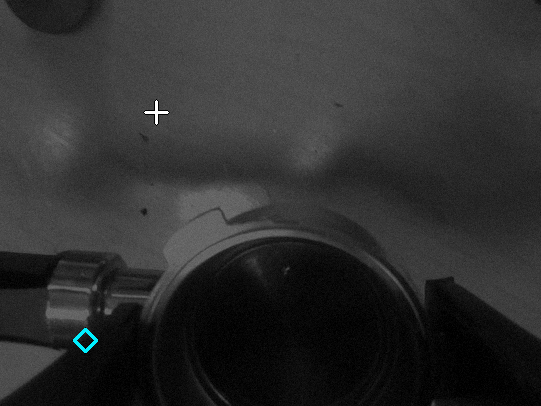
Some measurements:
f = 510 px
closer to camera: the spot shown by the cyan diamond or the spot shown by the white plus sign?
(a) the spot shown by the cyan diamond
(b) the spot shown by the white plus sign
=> (a) the spot shown by the cyan diamond
